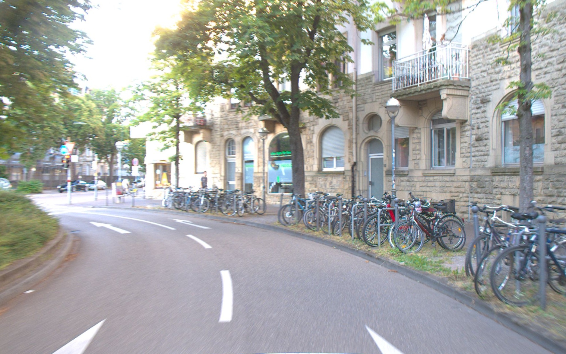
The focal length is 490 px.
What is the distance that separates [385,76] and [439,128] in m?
3.93

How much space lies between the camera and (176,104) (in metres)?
27.3

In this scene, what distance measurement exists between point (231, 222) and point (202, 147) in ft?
42.2

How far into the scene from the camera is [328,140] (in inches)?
911

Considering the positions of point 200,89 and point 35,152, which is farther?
point 35,152

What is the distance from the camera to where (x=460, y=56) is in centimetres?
1556

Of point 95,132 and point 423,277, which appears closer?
point 423,277

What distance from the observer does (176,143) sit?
2720 cm

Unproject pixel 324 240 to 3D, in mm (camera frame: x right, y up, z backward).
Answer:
(1058, -1568, -12597)

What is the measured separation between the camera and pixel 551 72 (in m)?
12.3

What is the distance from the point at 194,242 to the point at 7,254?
4697mm

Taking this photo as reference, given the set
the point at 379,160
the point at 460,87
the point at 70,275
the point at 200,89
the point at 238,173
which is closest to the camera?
the point at 70,275

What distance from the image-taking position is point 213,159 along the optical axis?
30.2m

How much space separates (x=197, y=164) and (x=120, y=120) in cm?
5211

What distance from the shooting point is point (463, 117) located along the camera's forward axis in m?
15.6

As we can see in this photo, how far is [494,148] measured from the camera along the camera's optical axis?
14.4m

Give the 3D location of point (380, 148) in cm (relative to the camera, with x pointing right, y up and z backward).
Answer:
(405, 114, -2019)

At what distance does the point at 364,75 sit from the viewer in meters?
20.6

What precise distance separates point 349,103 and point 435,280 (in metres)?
14.8

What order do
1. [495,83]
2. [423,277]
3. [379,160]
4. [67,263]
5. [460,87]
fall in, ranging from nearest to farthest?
[423,277], [67,263], [495,83], [460,87], [379,160]

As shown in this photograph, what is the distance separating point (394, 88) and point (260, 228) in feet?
24.6

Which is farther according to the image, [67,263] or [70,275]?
[67,263]

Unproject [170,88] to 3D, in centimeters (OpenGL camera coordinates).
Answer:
(-664, 499, -2882)
